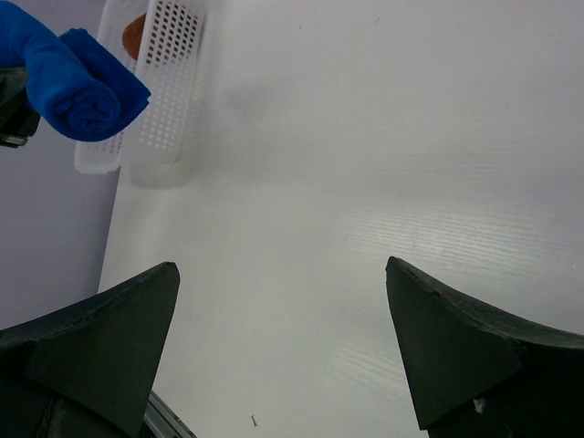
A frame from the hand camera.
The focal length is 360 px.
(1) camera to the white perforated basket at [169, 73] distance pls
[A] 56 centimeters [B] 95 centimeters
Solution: [A]
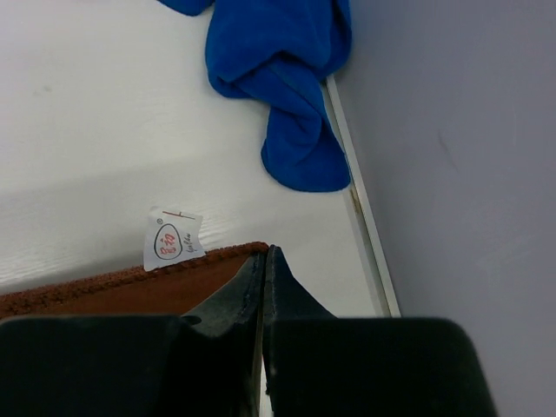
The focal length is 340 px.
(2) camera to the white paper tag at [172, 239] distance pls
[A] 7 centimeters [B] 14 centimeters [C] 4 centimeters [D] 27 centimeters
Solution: [D]
